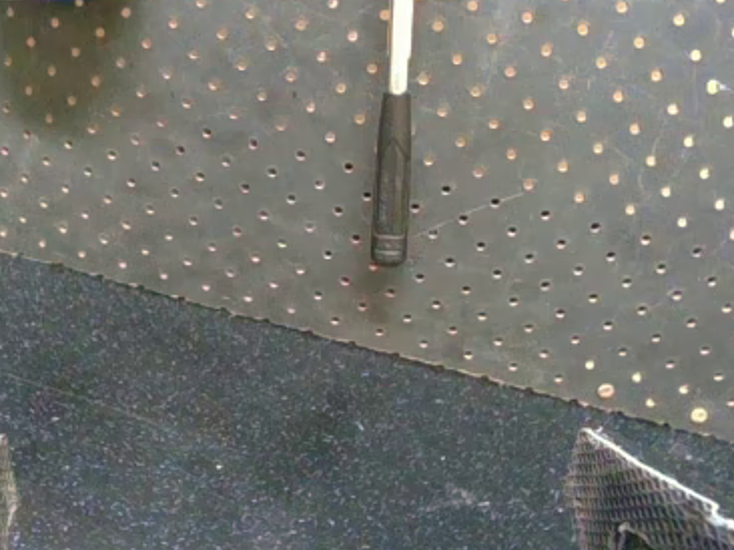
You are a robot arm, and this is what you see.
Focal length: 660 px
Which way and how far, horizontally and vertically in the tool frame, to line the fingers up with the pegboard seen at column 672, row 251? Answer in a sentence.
In the end effector's frame, pointing the fingers straight at the pegboard seen at column 672, row 251 calls for a shift of 7.3 inches right and 3.4 inches down.

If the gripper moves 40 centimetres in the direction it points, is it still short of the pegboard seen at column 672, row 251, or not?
nope

